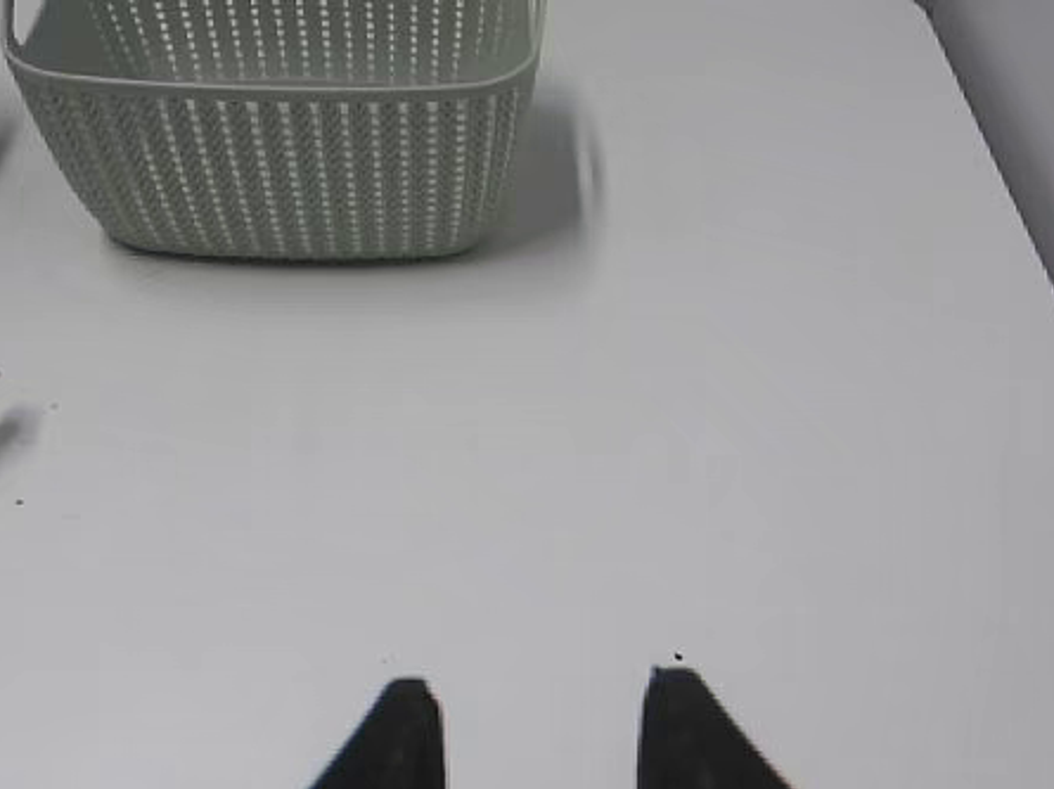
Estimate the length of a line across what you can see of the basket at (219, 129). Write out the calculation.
True size ≈ 18.2 cm
Edges: (41, 130), (517, 130)
Size in pixels = 517 − 41 = 476 px
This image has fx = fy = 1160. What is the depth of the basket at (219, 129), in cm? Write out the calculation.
Distance = focal length × true size ÷ size in pixels = 1160 × 18.2 ÷ 476 = 44.4 cm
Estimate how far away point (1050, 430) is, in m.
0.46
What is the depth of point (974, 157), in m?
0.56
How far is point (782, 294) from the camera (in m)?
0.50
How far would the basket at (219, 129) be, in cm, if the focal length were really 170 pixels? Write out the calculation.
Distance = focal length × true size ÷ size in pixels = 170 × 18.2 ÷ 476 = 6.5 cm
